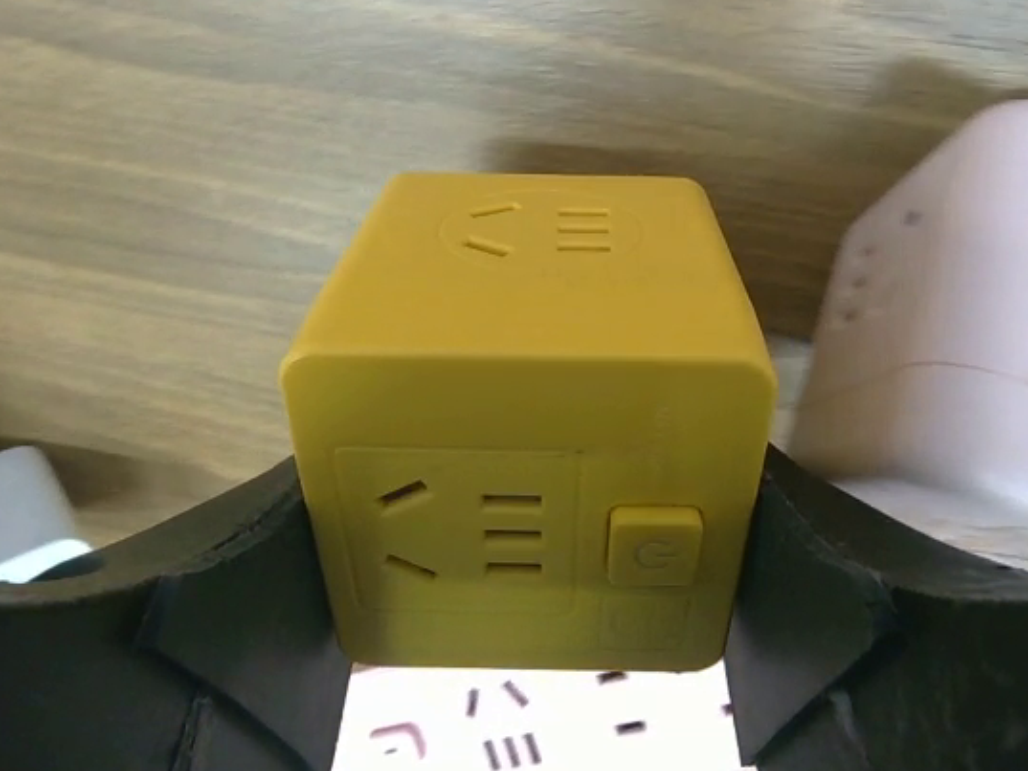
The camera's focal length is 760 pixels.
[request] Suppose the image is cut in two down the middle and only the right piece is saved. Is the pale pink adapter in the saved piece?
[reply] Yes.
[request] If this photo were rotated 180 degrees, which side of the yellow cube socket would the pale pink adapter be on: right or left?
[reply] Left.
